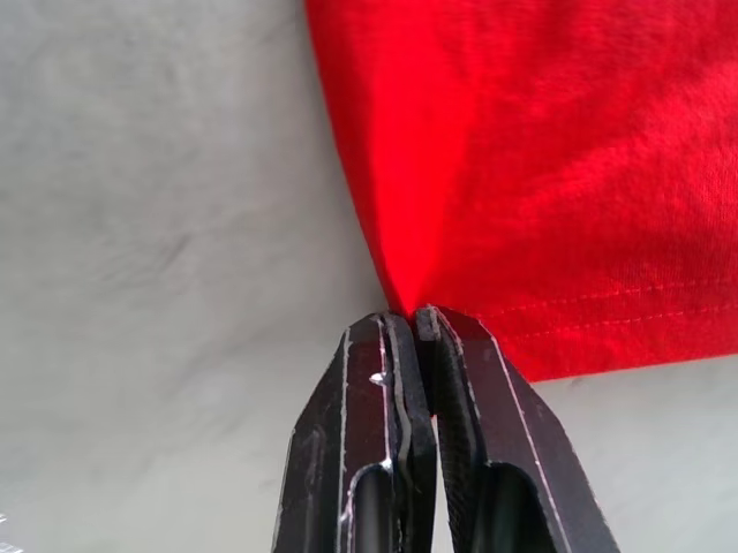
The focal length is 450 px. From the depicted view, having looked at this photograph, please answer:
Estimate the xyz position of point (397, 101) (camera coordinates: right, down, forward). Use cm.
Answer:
(0.5, -3.2, 8.3)

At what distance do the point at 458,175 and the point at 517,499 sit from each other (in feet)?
0.196

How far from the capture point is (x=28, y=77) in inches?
3.06

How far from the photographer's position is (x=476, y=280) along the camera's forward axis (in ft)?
0.324

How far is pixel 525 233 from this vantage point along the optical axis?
0.317 ft

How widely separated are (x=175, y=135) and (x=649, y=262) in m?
0.102

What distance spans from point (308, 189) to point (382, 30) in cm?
3.1

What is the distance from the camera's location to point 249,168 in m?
0.086

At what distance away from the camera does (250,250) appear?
0.296ft

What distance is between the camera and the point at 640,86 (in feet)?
0.293

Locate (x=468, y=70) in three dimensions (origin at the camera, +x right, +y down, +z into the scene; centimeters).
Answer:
(1.9, -3.8, 8.5)

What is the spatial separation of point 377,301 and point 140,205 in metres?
0.050

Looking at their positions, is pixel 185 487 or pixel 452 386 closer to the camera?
pixel 452 386

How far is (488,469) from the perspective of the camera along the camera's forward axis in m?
0.057

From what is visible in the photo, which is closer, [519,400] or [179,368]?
[519,400]

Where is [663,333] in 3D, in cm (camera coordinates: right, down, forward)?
(6.8, 1.4, 10.3)

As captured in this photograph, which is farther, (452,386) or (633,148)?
(633,148)

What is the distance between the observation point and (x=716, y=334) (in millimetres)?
102

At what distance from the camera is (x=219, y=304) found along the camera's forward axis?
93 mm

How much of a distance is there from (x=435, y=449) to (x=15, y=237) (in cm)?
8.5

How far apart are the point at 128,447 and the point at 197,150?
0.225 ft
